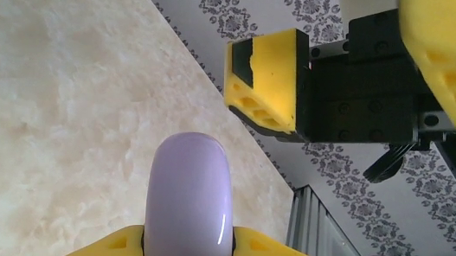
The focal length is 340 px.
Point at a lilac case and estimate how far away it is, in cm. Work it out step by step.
Location: (187, 233)
Edges: (144, 229), (232, 229)
Size in the image = 232 - 144 = 88 px
Real size ~ 2.0 cm
Depth = focal length * real size / size in the image = 340 * 2.0 / 88 = 7.7 cm
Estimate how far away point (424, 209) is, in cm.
66.5
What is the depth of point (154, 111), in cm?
45.3
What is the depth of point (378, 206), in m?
0.696
